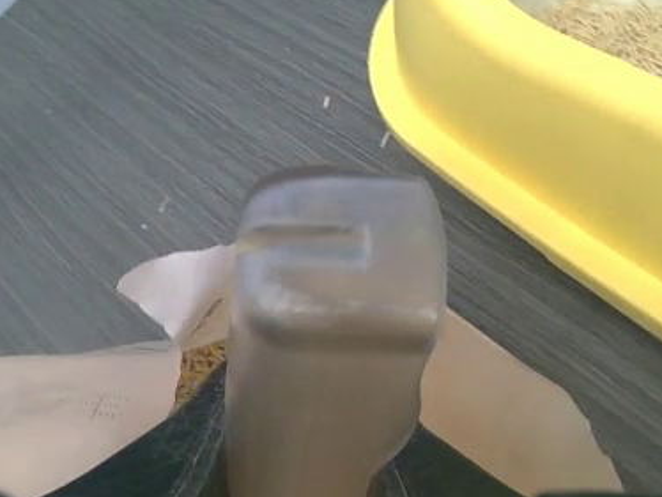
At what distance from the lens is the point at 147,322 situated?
1.232 feet

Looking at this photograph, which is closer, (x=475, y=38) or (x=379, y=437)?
(x=379, y=437)

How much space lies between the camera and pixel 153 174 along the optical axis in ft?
1.38

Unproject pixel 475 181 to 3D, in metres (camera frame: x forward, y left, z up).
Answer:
(0.266, -0.054, 0.025)

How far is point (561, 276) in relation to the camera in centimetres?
32.6

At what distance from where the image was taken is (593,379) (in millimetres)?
302

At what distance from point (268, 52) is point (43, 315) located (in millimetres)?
209

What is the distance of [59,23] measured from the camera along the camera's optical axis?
0.50 m

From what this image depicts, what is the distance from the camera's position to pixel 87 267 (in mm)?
404

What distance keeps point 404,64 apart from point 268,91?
6.22 inches

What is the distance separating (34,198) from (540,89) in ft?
1.11

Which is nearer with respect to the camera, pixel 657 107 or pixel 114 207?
pixel 657 107

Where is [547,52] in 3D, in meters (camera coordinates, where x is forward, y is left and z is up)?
(0.210, -0.064, 0.058)

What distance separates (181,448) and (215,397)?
25mm

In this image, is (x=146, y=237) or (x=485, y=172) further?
(x=146, y=237)

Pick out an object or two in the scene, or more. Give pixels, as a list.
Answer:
- translucent scoop (328, 338)

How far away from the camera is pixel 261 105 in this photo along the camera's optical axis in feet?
1.38

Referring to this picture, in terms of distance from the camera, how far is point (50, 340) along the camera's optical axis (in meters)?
0.39
